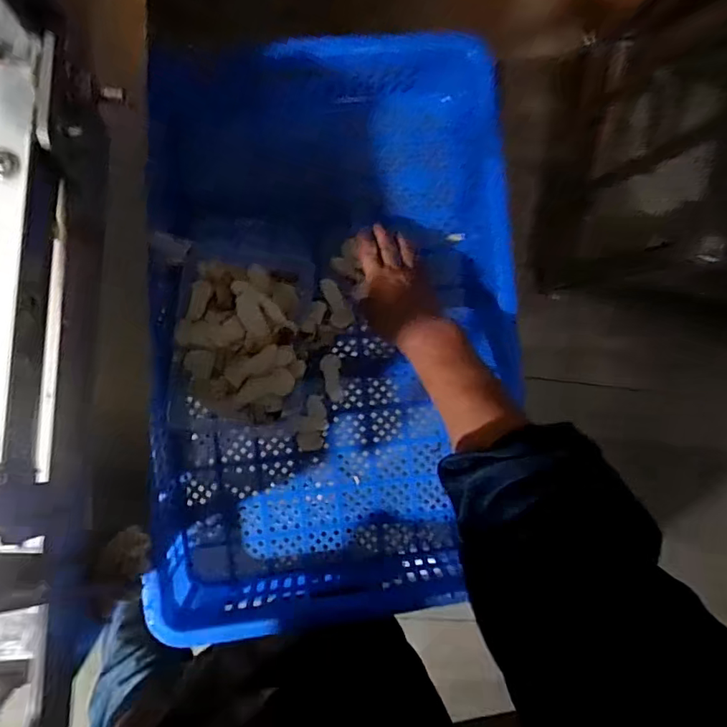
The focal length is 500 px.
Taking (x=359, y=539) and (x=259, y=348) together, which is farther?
(x=359, y=539)

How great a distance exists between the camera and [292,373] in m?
0.568

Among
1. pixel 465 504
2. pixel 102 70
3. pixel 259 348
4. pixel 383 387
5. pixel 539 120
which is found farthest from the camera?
pixel 539 120

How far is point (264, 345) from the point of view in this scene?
1.813ft

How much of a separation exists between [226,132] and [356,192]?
0.165m

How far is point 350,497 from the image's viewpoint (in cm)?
62.0

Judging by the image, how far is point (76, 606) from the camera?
324 mm

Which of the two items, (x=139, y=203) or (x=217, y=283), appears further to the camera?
(x=217, y=283)

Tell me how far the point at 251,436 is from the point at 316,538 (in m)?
0.148

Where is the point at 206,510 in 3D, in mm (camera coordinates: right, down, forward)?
(-187, 175, 598)

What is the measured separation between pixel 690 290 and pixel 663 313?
10.5 centimetres

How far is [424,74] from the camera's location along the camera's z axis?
1.781 ft

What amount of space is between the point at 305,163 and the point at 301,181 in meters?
0.022

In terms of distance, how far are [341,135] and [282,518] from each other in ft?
1.500

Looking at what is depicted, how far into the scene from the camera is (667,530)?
168.1 centimetres

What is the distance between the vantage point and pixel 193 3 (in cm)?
120.1

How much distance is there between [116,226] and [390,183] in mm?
327

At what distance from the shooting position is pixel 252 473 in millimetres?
606

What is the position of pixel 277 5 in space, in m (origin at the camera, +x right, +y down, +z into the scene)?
(-0.203, -0.849, 1.195)

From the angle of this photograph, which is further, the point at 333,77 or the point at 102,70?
the point at 333,77

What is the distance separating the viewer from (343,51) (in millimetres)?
533

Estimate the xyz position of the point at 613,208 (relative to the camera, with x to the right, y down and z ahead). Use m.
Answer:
(0.575, -0.355, 1.159)

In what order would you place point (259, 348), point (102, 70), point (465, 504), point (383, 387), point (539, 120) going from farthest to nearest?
point (539, 120) > point (383, 387) > point (259, 348) > point (102, 70) > point (465, 504)
